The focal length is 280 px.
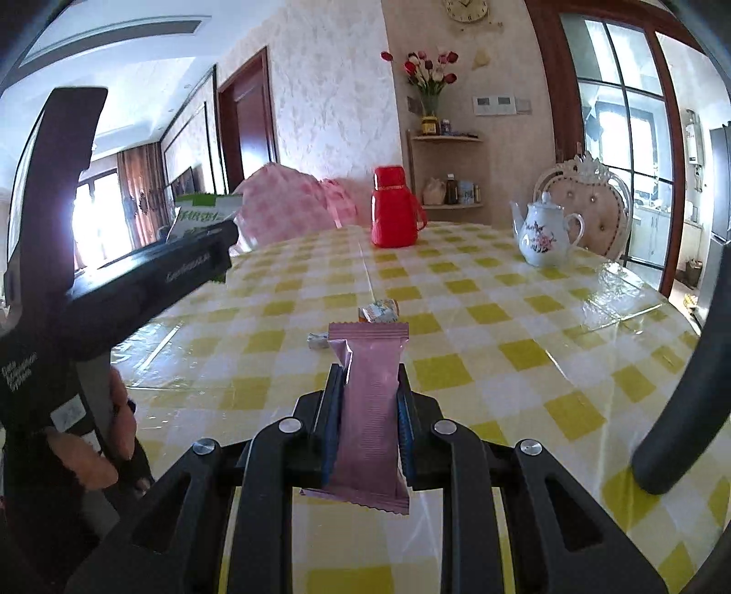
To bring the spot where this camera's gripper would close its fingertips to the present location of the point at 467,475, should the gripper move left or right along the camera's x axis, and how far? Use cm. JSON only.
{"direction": "right", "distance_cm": 2.3}

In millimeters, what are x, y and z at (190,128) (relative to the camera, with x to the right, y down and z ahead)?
(-2249, -2229, 2545)

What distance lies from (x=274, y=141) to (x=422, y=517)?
2184mm

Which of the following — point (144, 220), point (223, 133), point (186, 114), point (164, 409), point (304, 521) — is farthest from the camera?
point (144, 220)

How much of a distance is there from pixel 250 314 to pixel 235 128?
2601 mm

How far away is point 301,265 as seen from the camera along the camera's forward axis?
0.73m

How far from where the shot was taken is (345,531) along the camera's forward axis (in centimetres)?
15.3

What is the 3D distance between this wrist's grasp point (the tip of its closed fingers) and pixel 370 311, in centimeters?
26.6

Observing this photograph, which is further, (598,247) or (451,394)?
(598,247)

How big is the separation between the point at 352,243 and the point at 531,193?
3.448 feet

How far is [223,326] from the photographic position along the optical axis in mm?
457

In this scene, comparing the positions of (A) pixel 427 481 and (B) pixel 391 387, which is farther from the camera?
(B) pixel 391 387

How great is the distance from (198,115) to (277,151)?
1817 millimetres

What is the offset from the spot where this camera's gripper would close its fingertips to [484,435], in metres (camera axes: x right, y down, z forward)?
(0.104, 0.082, 0.088)

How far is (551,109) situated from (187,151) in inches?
155.30

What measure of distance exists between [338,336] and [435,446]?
0.07 metres

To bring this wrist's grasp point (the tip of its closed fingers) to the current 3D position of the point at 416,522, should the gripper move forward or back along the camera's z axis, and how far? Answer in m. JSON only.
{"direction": "forward", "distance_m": 0.025}

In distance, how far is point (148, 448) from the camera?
0.682 ft

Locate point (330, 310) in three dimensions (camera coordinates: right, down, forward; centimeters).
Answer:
(-6.1, 1.2, 47.2)

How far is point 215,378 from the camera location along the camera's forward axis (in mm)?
324

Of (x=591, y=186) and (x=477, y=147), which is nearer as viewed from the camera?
(x=591, y=186)

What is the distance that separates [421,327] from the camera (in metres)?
0.40

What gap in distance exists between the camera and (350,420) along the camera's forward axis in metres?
0.09

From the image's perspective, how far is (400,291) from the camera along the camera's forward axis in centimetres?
51.5

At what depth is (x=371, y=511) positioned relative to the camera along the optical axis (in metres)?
0.17

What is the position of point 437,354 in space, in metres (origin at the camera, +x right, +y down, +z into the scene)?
(0.087, 0.063, 0.335)

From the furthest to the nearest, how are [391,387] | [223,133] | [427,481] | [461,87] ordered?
[223,133]
[461,87]
[391,387]
[427,481]
